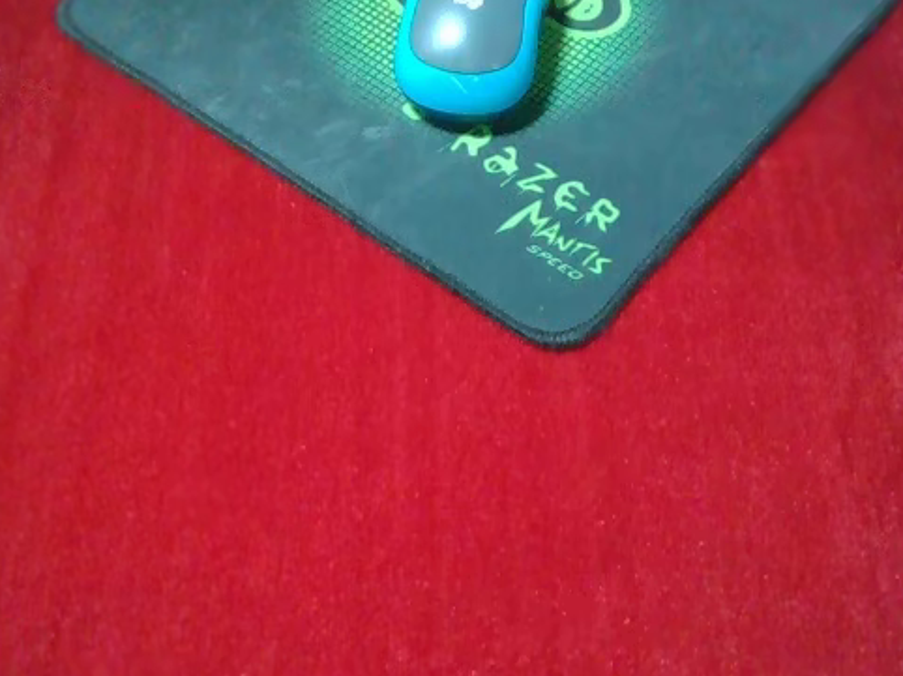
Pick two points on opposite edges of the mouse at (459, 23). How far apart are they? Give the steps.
True size ≈ 5.4 cm
Edges: (401, 10), (538, 41)
Size in pixels = sqrt((538 - 401)^2 + (41 - 10)^2) = 140 px
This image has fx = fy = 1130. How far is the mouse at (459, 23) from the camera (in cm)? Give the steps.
Distance from the camera = focal length * true size / size in pixels = 1130 * 5.4 / 140 = 43.6 cm
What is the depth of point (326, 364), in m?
0.396
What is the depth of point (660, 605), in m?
0.351
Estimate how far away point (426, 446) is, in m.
0.379
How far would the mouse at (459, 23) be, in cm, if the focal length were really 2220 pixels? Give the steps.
Distance from the camera = focal length * true size / size in pixels = 2220 * 5.4 / 140 = 85.6 cm
